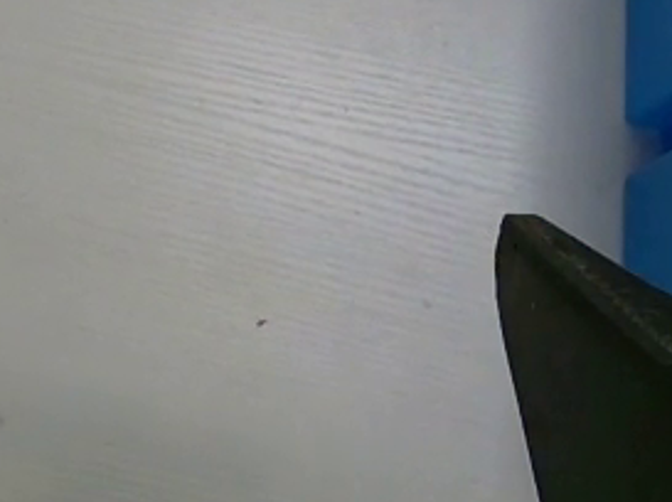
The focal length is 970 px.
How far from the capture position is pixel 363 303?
424 millimetres

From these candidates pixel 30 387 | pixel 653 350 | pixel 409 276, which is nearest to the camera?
pixel 653 350

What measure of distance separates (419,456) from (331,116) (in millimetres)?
150

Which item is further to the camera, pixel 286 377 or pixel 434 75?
pixel 434 75

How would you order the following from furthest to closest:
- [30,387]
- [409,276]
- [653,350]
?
[409,276]
[30,387]
[653,350]

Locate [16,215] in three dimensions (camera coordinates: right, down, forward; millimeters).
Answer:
(-138, -15, 410)

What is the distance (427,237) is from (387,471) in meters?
0.099

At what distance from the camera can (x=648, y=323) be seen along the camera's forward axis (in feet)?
0.332

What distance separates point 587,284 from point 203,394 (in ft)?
1.028

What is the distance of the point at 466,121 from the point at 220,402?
16.5 cm

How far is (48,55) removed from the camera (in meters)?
0.420

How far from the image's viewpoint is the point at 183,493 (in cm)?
40.5

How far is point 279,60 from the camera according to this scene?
1.425 feet

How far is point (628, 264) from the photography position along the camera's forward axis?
43.2 centimetres

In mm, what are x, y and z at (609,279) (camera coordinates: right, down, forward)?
(31, 3, 115)

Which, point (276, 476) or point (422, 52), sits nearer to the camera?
point (276, 476)

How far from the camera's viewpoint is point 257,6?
1.431 feet

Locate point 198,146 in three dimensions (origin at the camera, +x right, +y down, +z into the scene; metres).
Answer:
(-0.061, -0.047, 0.424)

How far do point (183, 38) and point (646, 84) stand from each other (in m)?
0.205

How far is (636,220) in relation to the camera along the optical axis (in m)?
0.428

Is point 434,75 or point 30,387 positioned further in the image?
point 434,75

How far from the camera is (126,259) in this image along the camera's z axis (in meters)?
0.413

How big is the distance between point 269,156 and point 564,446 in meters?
0.318
